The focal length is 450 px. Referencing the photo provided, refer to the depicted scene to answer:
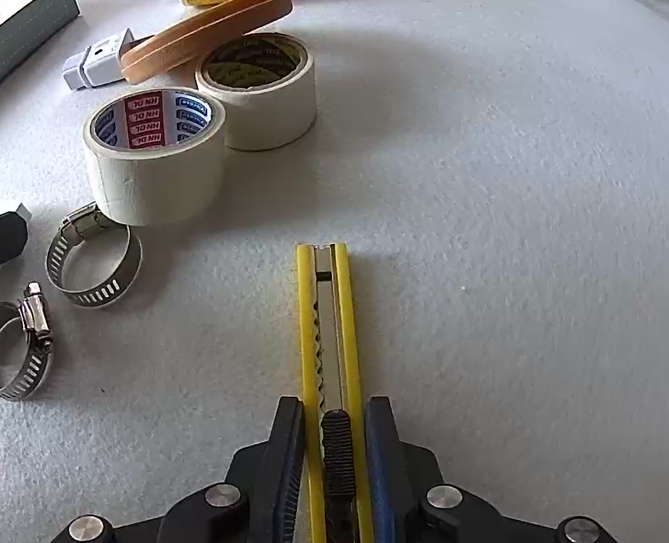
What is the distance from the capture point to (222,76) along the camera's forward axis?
17.7cm

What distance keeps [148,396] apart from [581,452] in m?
0.140

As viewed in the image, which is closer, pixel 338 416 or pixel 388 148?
pixel 338 416

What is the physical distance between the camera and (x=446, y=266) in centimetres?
15.1

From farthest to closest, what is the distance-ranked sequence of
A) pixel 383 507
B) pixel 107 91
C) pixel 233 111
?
pixel 107 91, pixel 233 111, pixel 383 507

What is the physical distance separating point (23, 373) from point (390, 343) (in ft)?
0.405

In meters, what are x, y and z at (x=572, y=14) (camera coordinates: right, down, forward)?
(0.176, -0.194, 0.258)

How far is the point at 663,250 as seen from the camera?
0.511 feet

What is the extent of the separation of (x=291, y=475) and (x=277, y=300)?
68 mm

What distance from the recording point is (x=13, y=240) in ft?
0.468

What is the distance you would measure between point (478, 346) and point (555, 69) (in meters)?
0.180

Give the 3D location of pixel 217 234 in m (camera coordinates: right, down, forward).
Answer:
(-0.042, -0.013, 0.158)

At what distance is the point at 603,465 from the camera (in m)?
0.116

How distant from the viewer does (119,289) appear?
0.475 feet

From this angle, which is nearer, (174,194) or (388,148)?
(174,194)

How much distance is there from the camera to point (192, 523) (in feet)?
0.217

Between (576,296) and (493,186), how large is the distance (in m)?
0.055

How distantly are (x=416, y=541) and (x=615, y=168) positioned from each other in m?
0.189

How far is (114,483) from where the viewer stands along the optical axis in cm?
11.4

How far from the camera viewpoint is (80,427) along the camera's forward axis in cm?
12.3

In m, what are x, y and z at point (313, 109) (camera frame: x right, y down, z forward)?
(-0.009, -0.068, 0.180)

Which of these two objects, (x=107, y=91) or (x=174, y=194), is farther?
(x=107, y=91)

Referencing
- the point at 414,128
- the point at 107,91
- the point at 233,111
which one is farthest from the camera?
the point at 107,91
